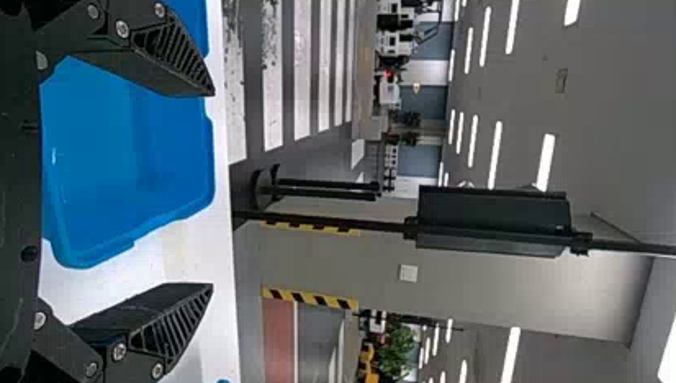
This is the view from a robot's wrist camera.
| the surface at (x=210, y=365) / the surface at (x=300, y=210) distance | 217 centimetres. |
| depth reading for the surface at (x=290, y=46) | 313 centimetres. |
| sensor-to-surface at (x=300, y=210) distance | 283 centimetres. |
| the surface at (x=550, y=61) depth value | 421 centimetres. |
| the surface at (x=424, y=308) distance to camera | 265 centimetres. |
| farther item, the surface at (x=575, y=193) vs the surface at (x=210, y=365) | The surface at (x=575, y=193). |
